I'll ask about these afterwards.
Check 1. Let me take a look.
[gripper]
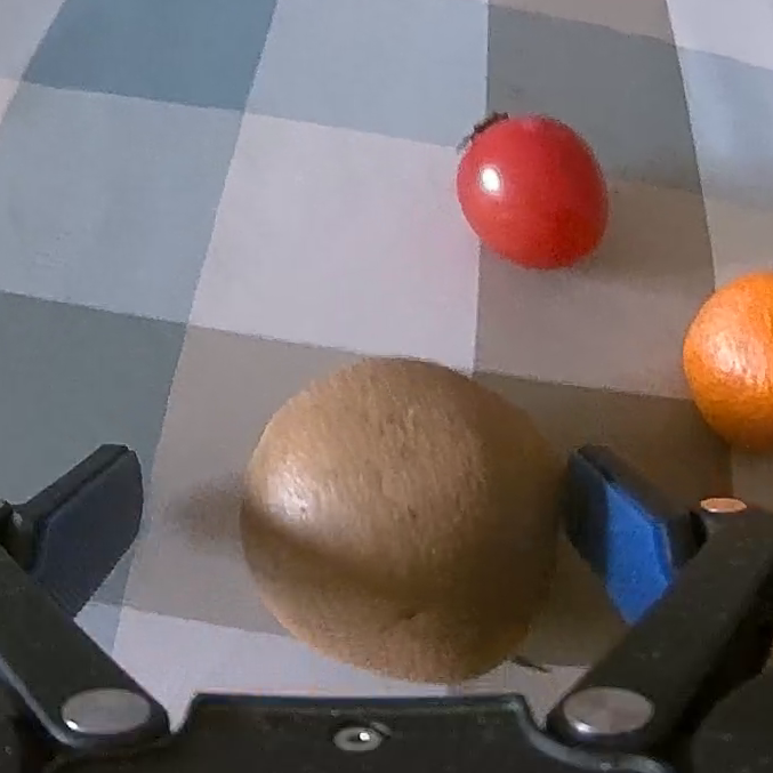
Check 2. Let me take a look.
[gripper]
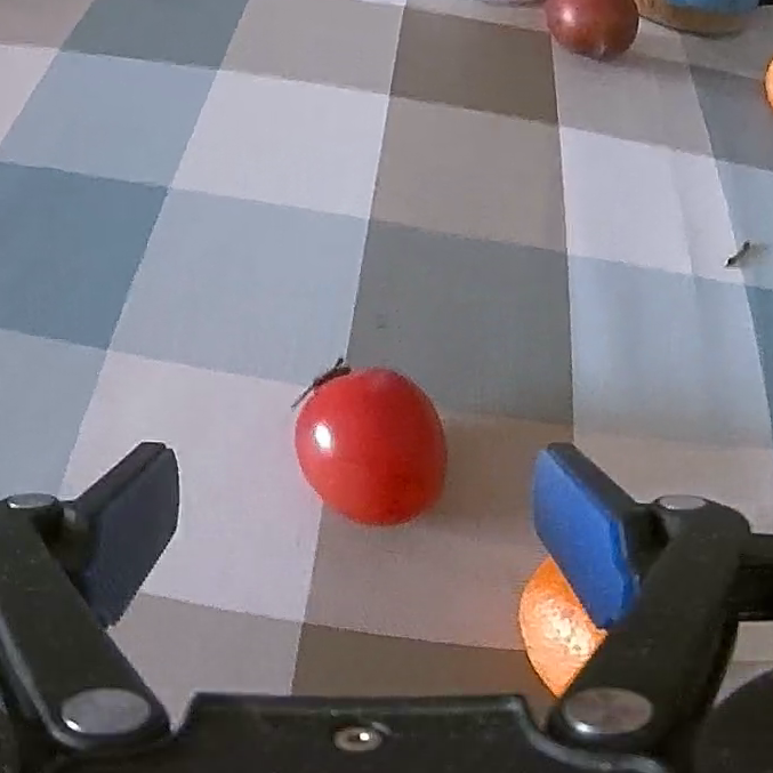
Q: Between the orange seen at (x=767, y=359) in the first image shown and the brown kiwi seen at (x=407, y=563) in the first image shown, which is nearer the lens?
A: The brown kiwi
